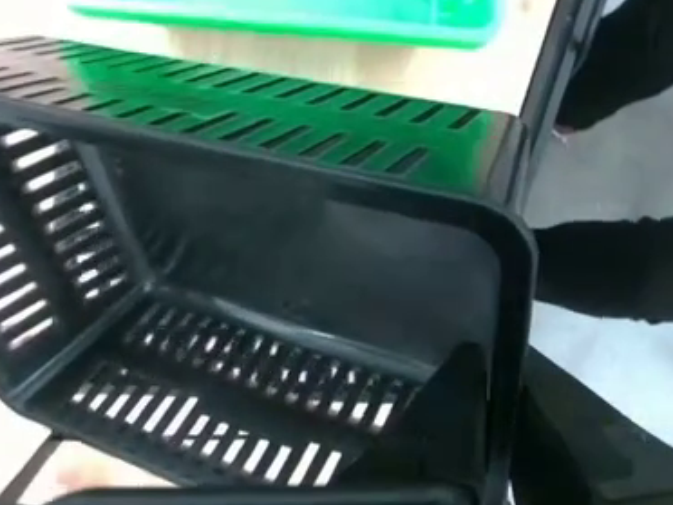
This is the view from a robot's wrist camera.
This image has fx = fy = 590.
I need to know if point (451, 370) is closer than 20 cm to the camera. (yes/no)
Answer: yes
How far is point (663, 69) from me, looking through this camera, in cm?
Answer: 70.4 cm
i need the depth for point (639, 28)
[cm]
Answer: 70.3 cm
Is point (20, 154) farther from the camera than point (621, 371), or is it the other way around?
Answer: point (621, 371)
